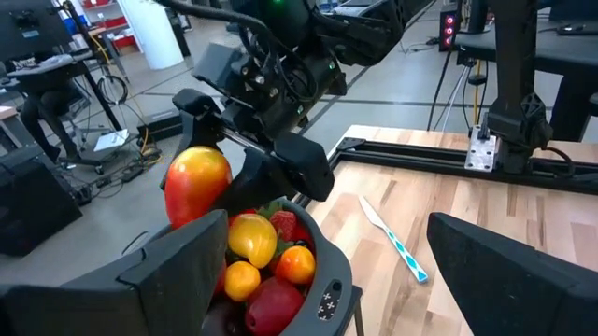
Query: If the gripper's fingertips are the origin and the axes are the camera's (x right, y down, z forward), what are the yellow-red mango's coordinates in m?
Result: (-0.094, -0.009, 0.134)
